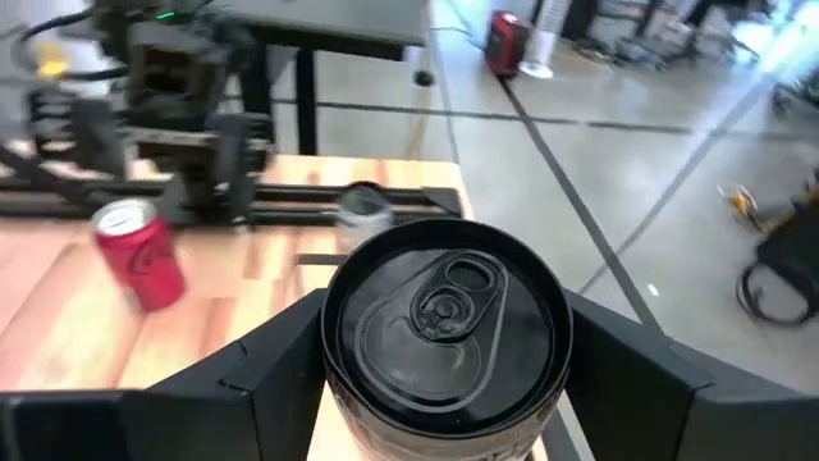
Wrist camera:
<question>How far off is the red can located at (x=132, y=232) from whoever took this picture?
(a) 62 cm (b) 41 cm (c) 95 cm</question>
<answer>(b) 41 cm</answer>
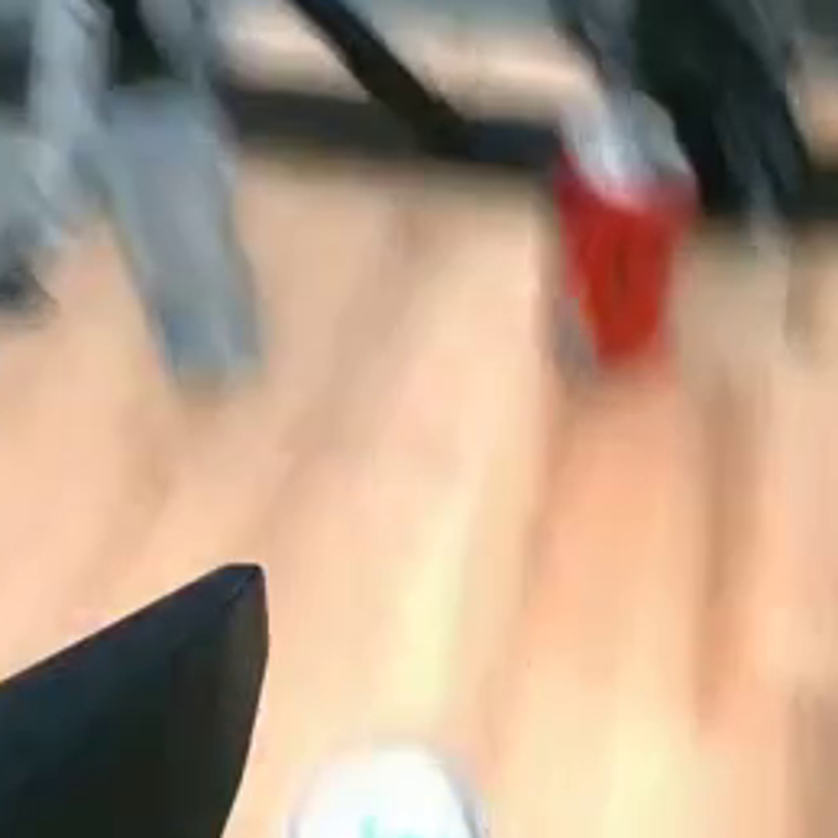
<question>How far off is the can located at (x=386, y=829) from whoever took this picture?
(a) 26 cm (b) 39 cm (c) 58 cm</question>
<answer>(a) 26 cm</answer>
